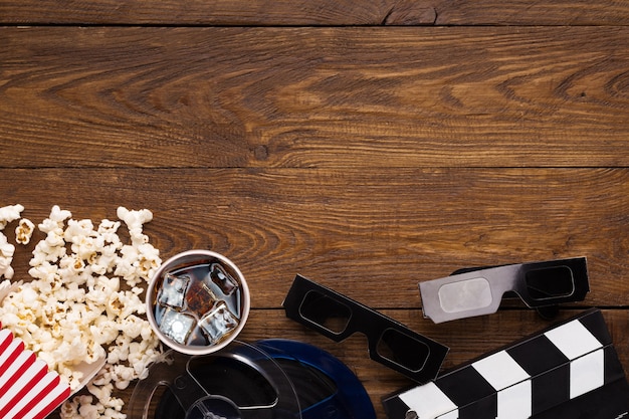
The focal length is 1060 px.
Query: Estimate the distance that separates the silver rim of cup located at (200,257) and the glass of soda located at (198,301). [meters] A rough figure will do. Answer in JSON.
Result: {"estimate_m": 0.04}
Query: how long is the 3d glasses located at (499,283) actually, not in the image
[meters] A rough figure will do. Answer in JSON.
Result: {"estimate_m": 0.14}
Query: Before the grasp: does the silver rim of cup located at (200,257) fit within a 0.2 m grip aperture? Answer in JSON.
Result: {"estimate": true}
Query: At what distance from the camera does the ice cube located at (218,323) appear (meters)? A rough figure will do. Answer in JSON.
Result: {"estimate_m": 0.90}
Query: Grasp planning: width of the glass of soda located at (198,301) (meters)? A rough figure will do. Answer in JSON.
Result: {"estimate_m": 0.09}
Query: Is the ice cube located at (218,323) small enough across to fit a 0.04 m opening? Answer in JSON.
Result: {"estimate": true}
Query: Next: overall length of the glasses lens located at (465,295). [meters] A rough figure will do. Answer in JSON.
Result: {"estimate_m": 0.04}
